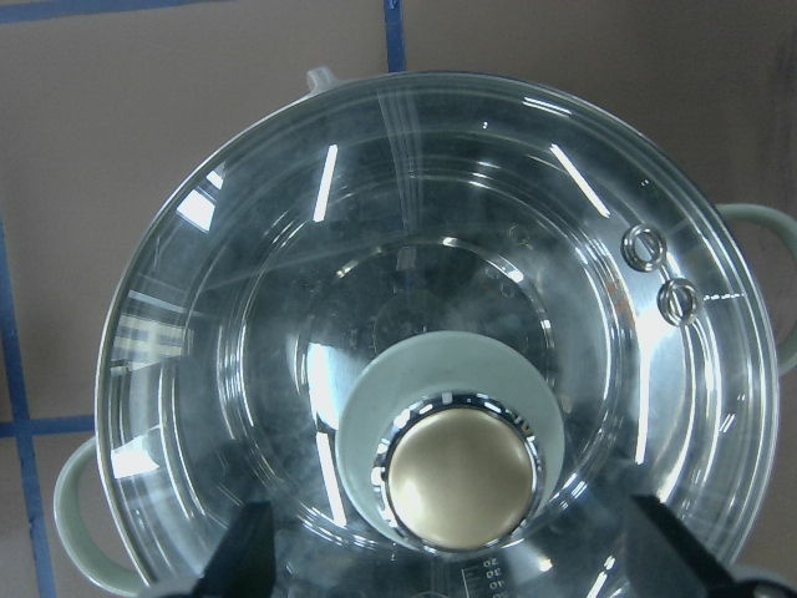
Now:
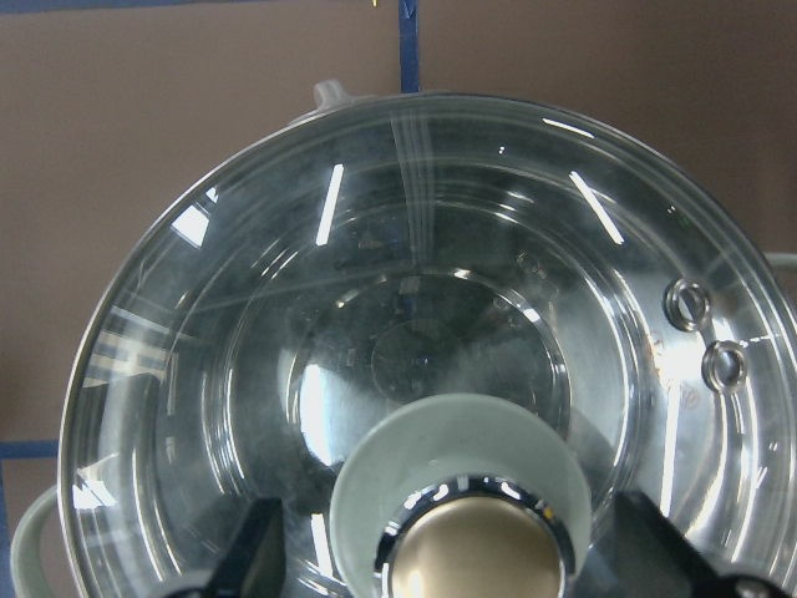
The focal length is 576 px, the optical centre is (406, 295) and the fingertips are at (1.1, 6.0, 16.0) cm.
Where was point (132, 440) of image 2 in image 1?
[159, 413]
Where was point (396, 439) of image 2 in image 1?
[388, 371]
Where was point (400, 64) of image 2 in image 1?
[386, 48]
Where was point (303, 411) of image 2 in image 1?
[310, 375]
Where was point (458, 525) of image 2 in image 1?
[443, 431]
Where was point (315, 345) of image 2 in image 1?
[319, 314]
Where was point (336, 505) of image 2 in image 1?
[341, 435]
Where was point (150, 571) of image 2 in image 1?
[185, 525]
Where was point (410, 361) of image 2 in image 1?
[407, 324]
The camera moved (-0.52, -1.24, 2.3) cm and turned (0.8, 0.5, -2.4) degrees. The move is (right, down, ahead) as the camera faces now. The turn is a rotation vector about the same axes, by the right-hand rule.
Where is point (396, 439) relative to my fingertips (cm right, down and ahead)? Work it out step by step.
Same point in image 1: (388, 371)
Lens distortion: small
With the camera's turn undone = (388, 371) rotated by (-0.8, -0.5, 2.4) degrees = (380, 378)
Shift in y = 378 - 439 = -61 px
Pixels from centre = 378 - 295 = 83 px
Depth = (focal length * move down - pixels from centre * move ahead) / shift = (576 * (-1.24) - 83 * 2.3) / (-61) = (-714.24 - 190.9) / (-61) = -905.14 / (-61) = 14.8 cm
Right of the camera = (x - centre x) * depth / focal length = (396 - 406) * 14.8 / 576 = -0.3 cm
Down from the camera = (y - centre y) * depth / focal length = (439 - 295) * 14.8 / 576 = 3.7 cm
From the fingertips = (right, down, depth) - fingertips = (-0.3, 3.7, 14.8) - (1.1, 6.0, 16.0) = (-1.4, -2.3, -1.2) cm
Between the fingers? no
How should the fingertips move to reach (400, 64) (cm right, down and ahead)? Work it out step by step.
Same point in image 1: (386, 48)
Lens distortion: small
With the camera's turn undone = (386, 48) rotated by (-0.8, -0.5, 2.4) degrees = (391, 57)
Shift in x = 391 - 400 = -9 px, too small to triangulate
Depth: about 30.2 cm
Right of the camera = (x - centre x) * depth / focal length = (400 - 406) * 30.2 / 576 = -0.3 cm
Down from the camera = (y - centre y) * depth / focal length = (64 - 295) * 30.2 / 576 = -12.1 cm
From the fingertips = (right, down, depth) - fingertips = (-0.3, -12.1, 30.2) - (1.1, 6.0, 16.0) = (-1.4, -18.1, 14.2) cm
Between the fingers? no
